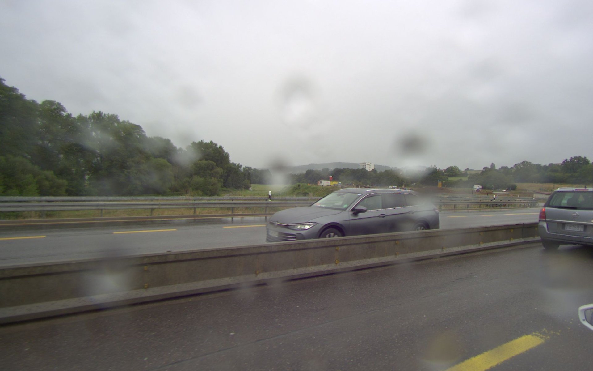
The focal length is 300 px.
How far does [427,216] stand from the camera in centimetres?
789

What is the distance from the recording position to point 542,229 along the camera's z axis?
7.19 metres

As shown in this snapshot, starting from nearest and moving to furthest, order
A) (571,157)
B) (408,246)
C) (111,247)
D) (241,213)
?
1. (408,246)
2. (571,157)
3. (111,247)
4. (241,213)

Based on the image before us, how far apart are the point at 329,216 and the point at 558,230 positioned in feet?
17.4

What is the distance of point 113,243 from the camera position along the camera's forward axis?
44.0ft

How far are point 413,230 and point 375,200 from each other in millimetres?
1285

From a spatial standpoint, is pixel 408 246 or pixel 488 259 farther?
pixel 488 259

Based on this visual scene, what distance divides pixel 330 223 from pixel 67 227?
39.2 feet

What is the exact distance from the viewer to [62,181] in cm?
7790

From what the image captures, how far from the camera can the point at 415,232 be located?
20.5 ft

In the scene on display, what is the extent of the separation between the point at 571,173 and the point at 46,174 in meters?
95.3

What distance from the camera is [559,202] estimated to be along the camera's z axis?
698 cm

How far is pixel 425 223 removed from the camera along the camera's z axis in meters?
7.02

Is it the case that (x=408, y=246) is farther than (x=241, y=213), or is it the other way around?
(x=241, y=213)

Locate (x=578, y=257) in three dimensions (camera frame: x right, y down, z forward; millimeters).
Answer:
(6094, 1470, 6617)

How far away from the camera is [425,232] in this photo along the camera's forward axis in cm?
689

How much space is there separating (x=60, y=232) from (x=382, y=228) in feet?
42.6

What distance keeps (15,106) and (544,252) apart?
96031 millimetres

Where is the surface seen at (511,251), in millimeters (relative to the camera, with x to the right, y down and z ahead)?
(5354, 1533, 7655)

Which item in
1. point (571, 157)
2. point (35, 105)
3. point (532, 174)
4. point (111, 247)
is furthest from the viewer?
point (35, 105)

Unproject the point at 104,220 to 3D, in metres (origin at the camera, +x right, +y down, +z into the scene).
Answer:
(-8.30, 1.33, 12.96)

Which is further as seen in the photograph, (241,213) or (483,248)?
(241,213)

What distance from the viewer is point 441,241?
690 cm
